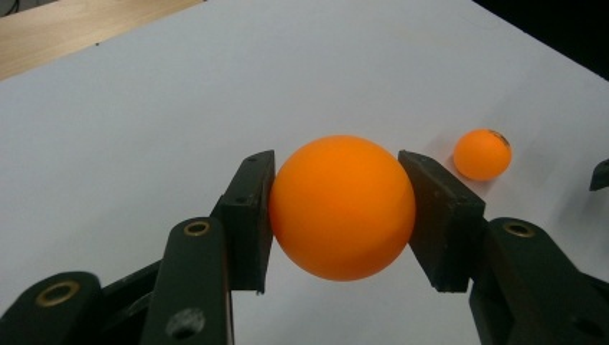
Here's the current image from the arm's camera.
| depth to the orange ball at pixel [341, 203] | 8 centimetres |
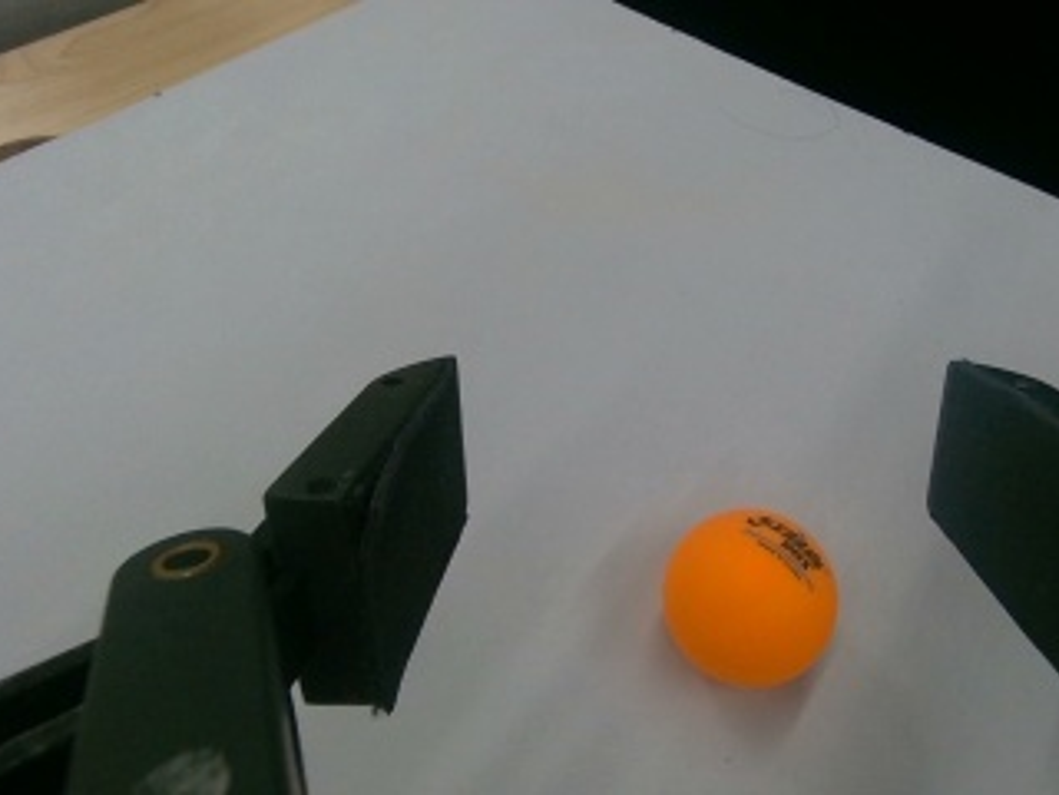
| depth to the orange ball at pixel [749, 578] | 15 centimetres |
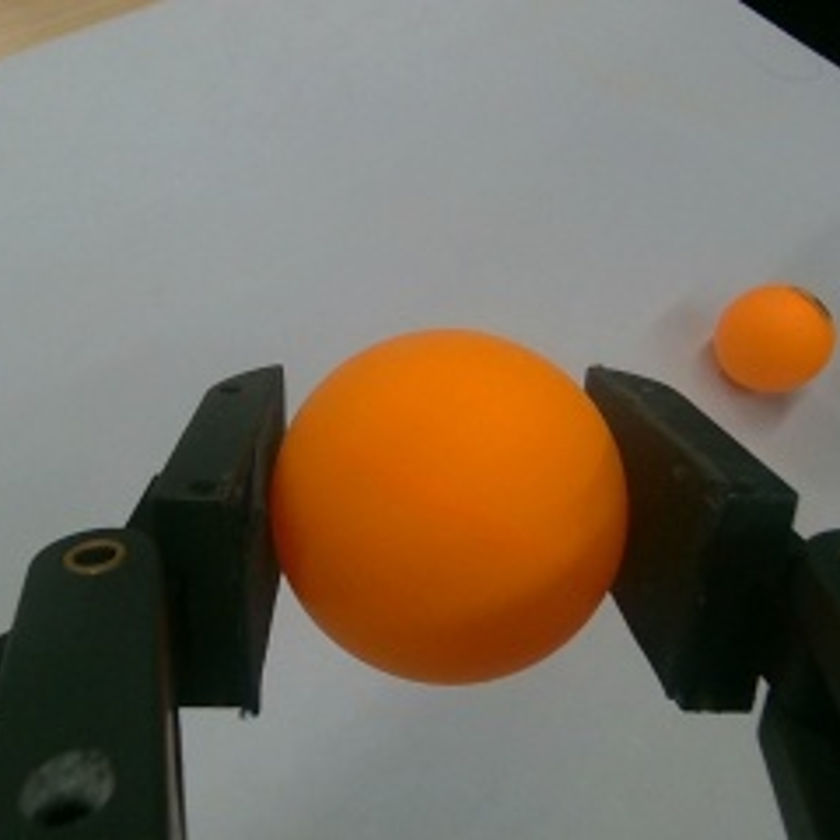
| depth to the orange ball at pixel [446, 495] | 8 centimetres |
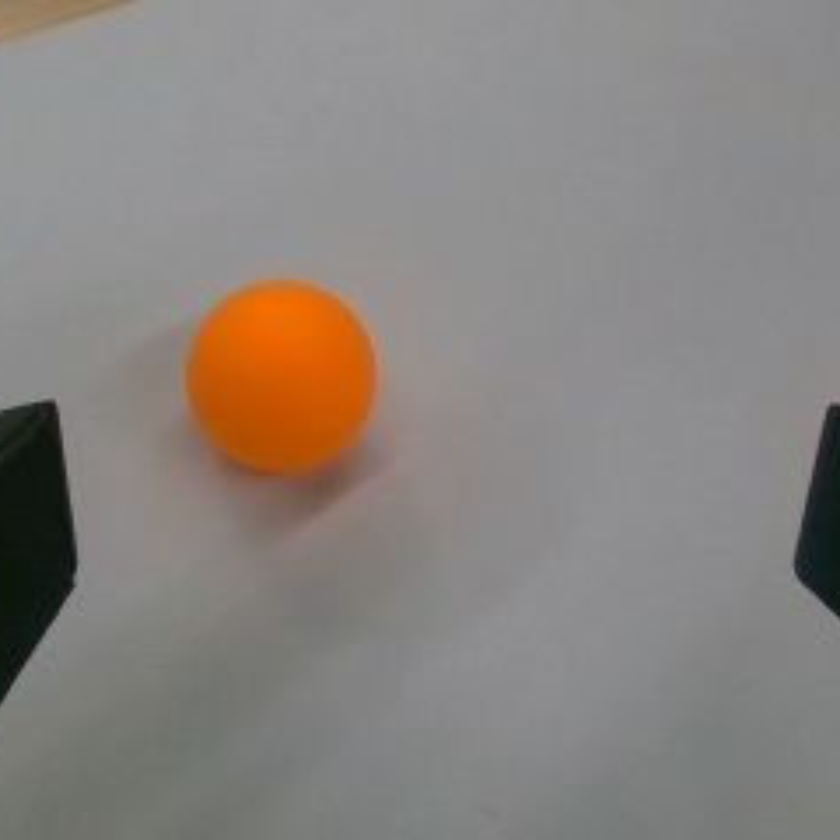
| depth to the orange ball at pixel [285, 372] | 15 centimetres |
